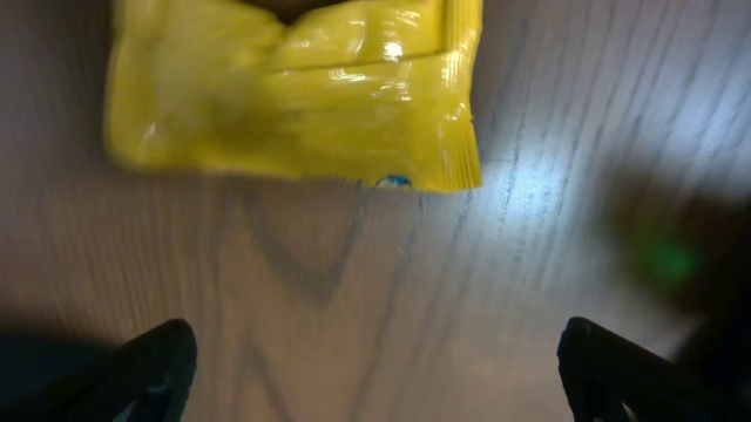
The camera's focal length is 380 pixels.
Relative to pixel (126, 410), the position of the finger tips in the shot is higher.
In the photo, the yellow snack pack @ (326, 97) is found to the left of the gripper.
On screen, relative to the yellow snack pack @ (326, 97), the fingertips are lower.
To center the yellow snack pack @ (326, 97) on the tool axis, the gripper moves 0.012 meters left and 0.056 meters up.
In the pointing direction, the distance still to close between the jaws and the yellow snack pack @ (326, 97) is 0.036 meters.
